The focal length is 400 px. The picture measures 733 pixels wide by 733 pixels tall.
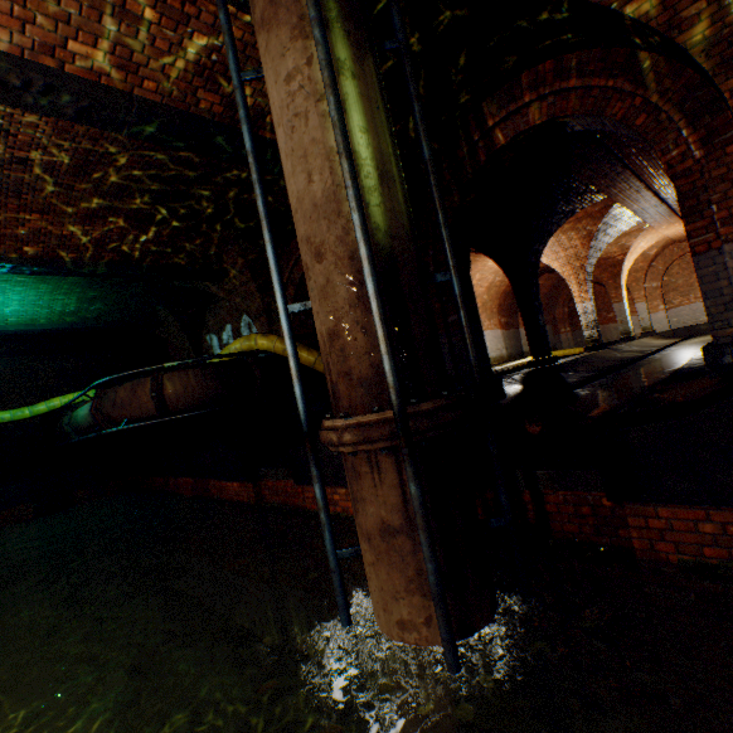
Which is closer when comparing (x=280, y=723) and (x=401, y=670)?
(x=401, y=670)

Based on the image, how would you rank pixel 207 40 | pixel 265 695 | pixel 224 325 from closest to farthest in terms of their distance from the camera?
pixel 207 40 < pixel 265 695 < pixel 224 325

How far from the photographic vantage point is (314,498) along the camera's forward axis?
697 centimetres

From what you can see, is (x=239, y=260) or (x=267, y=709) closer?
(x=267, y=709)

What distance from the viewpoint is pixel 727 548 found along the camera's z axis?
3.21m

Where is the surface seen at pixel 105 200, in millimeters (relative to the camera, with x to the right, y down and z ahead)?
(-4501, -2847, 6838)

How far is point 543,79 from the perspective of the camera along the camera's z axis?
18.6 feet

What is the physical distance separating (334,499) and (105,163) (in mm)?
6154

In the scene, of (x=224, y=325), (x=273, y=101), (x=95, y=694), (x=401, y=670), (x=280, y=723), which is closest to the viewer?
(x=401, y=670)

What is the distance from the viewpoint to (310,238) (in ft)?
10.5

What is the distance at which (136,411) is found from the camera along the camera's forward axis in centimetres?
821

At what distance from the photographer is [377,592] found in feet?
10.4

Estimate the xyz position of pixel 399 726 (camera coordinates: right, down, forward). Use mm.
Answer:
(258, 2845, 3188)

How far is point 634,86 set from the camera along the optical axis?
16.4 ft

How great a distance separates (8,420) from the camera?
39.1ft

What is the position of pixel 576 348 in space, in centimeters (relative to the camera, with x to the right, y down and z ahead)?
(1194, -105, 2329)

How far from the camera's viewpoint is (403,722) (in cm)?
311

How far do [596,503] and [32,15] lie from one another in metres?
6.86

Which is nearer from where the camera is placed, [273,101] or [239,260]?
[273,101]

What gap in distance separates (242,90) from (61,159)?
149 inches

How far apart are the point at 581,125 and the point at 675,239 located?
1803cm

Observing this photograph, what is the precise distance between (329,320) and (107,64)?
3707 millimetres

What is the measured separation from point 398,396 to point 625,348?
1606 centimetres
